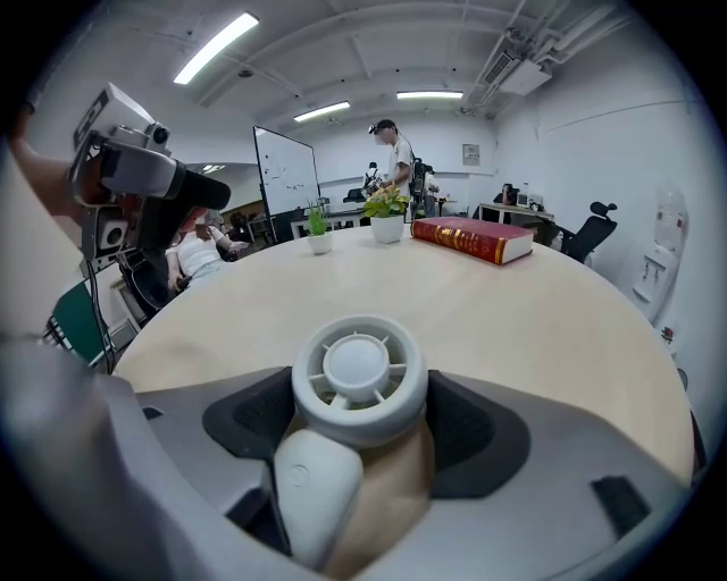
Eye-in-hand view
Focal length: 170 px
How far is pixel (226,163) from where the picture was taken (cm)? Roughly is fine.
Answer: 254 cm
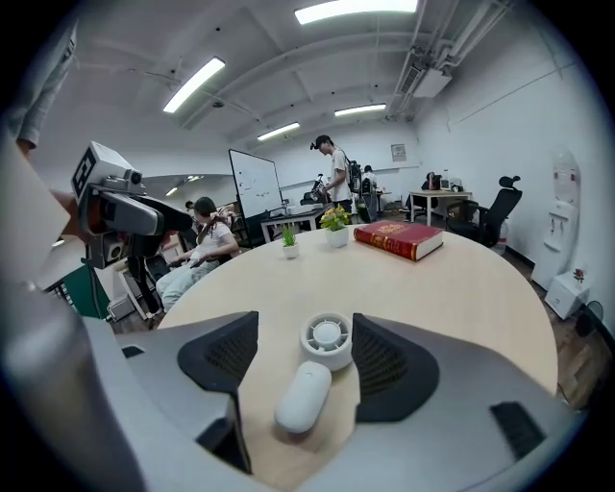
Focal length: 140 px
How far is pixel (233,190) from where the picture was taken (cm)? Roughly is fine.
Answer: 542 cm
